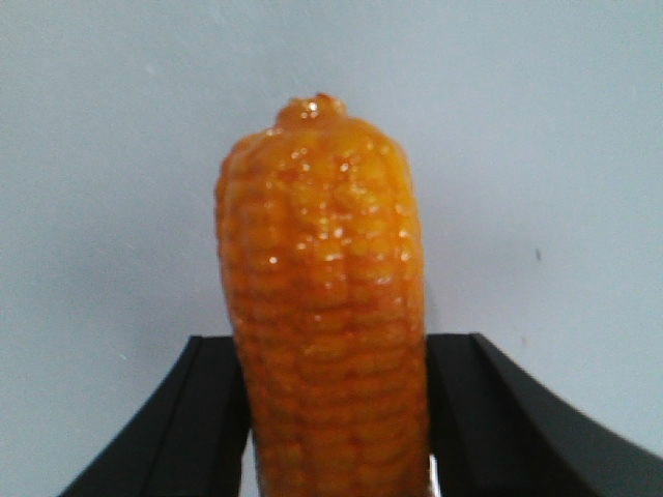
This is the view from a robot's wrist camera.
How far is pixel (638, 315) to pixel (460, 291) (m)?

0.057 m

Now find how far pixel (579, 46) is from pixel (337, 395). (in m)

0.139 m

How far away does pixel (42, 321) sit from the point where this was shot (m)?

0.168 m

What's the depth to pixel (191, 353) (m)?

0.103 m

